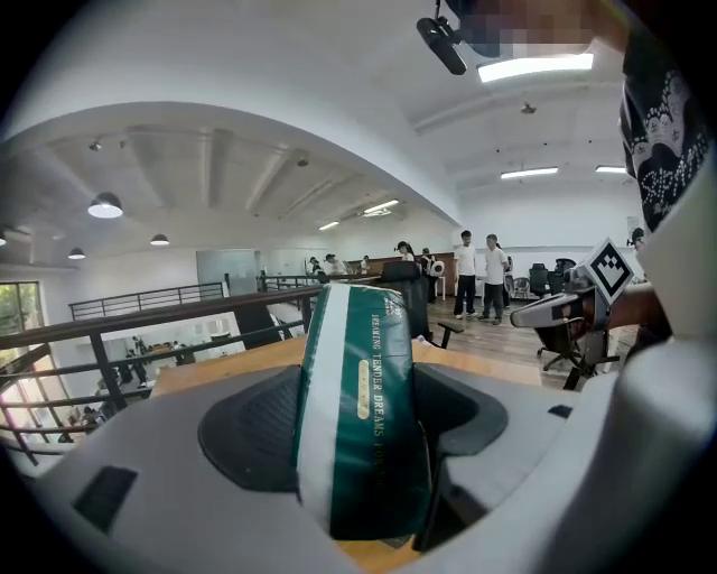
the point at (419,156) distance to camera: 233.9 centimetres
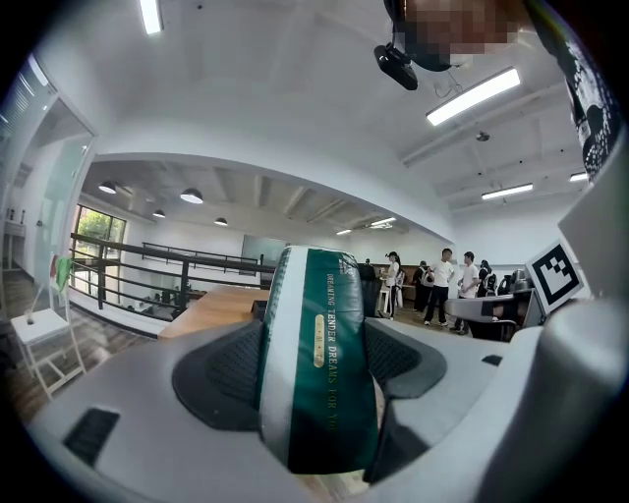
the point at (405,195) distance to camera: 262.2 centimetres
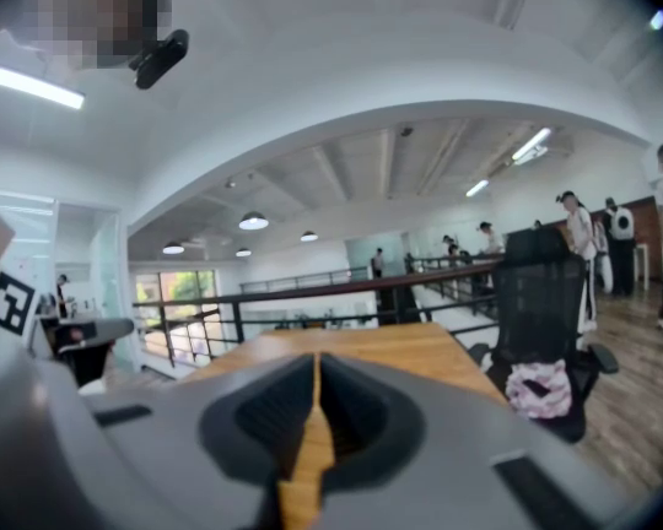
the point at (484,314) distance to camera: 234.7 centimetres
